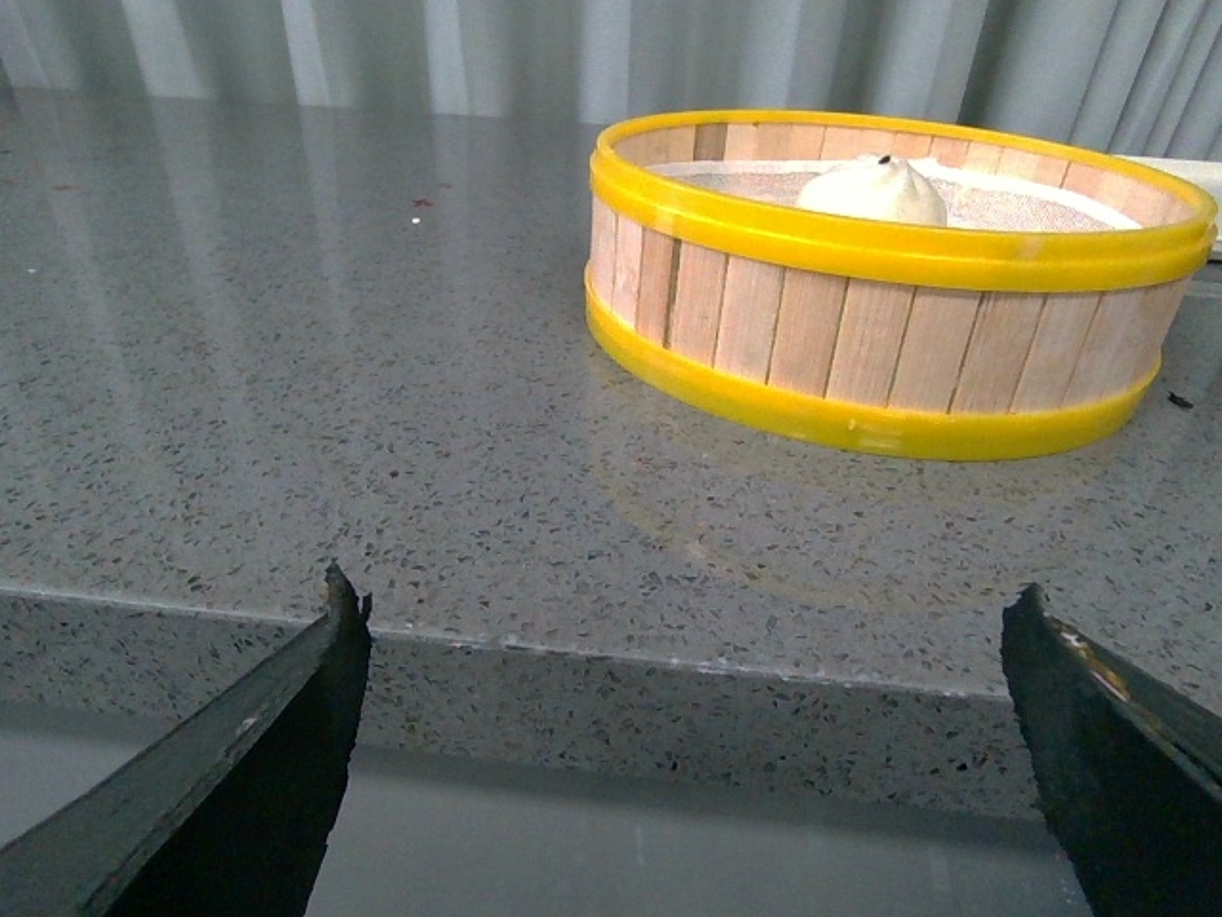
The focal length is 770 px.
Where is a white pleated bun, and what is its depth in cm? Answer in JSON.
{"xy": [873, 188], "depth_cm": 27.1}
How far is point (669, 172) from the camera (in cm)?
35.0
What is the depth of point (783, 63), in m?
0.674
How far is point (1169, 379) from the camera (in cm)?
28.9
